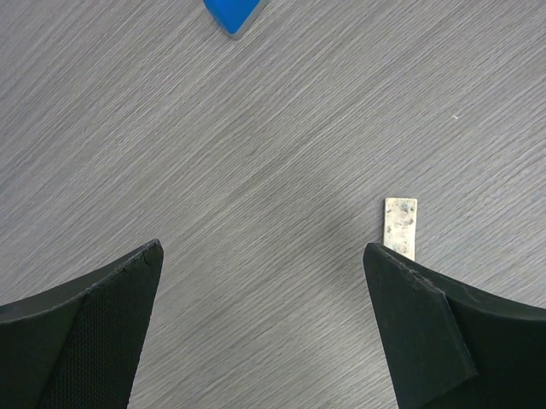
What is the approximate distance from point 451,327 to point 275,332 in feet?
0.608

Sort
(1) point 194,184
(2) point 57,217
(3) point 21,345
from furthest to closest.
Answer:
(2) point 57,217 > (1) point 194,184 > (3) point 21,345

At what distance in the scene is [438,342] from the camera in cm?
8.8

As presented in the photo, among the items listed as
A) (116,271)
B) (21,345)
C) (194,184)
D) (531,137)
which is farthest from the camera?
(194,184)

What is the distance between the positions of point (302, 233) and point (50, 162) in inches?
9.67

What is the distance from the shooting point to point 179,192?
0.276m

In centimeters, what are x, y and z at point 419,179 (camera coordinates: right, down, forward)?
(10.1, -1.9, 23.2)

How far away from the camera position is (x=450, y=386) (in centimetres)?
8.2

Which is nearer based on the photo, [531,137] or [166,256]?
[531,137]

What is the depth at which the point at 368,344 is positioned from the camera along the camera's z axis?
0.234 metres

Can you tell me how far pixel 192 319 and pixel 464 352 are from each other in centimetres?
22.6

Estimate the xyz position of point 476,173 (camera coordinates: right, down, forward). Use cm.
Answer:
(13.6, -2.2, 22.3)

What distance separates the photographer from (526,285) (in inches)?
8.37

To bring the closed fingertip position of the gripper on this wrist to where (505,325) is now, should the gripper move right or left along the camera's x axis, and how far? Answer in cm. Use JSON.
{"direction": "right", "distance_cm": 4.8}

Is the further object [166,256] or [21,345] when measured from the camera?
[166,256]

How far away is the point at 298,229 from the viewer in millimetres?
250

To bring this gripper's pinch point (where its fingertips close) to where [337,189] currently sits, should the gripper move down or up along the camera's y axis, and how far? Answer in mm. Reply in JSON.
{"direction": "up", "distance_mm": 30}

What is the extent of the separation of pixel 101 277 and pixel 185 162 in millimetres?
187

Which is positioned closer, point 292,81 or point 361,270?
point 361,270

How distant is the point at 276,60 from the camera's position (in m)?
0.262

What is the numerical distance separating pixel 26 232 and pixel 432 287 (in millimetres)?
353

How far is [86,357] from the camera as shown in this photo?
8.6cm

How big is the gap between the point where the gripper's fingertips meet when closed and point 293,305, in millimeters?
114

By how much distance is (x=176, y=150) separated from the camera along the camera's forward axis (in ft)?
0.915

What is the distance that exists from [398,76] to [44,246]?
13.19 inches

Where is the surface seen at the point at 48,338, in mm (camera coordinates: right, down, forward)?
(-48, 28, 70)

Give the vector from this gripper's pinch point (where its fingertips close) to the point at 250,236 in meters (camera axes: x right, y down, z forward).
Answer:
(-0.015, 0.005, 0.110)
